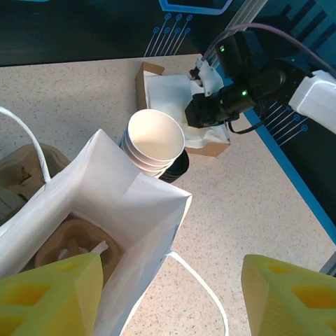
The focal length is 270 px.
the stacked cups at (x=154, y=136) ahead of fingertips along the approach axis: 14.0 inches
the paper bag at (x=119, y=210) left/right from fingers: 2.5 inches left
left or right from the jaws to the stacked cups at (x=154, y=136): Left
